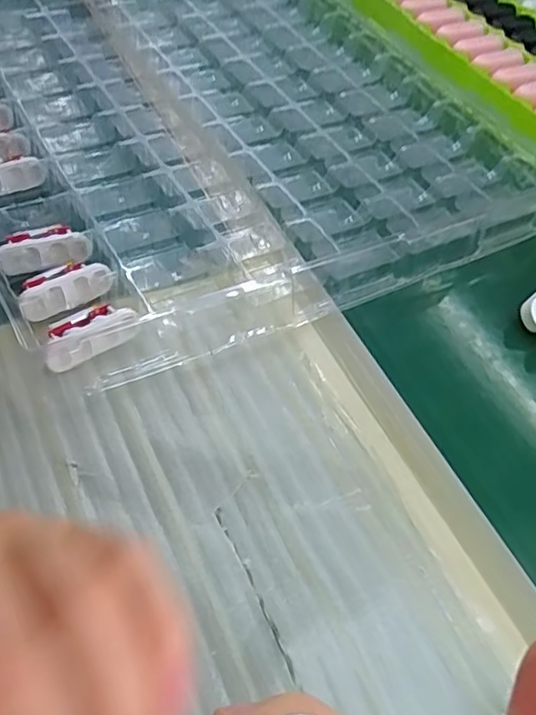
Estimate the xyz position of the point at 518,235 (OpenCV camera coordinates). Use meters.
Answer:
(0.195, -0.092, 0.498)

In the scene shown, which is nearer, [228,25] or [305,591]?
[305,591]

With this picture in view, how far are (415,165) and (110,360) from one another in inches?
13.00

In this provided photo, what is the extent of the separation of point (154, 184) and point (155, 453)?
22.7 centimetres

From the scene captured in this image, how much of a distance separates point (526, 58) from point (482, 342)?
1.274 feet

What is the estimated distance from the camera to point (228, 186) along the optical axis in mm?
490

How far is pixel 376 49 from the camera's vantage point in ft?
2.010

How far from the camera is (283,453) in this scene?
33.1cm

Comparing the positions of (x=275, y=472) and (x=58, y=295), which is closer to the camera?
(x=275, y=472)

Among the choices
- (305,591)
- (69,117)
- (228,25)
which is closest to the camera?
(305,591)

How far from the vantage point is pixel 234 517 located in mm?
301

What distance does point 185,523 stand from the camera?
295mm

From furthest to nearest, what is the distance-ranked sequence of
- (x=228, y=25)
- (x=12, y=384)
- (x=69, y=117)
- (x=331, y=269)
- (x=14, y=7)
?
(x=228, y=25) > (x=14, y=7) > (x=69, y=117) > (x=331, y=269) > (x=12, y=384)

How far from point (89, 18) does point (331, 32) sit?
0.252 meters

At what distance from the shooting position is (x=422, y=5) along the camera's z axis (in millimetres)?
723

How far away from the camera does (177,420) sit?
335 millimetres

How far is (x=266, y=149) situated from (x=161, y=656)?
1.602 feet

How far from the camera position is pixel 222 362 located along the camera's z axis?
371 mm

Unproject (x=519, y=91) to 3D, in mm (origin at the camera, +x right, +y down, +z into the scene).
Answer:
(235, -247, 618)

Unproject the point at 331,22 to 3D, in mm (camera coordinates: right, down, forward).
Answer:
(61, -344, 666)

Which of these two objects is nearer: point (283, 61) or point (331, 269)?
point (331, 269)

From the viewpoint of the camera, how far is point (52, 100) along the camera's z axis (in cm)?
53.9
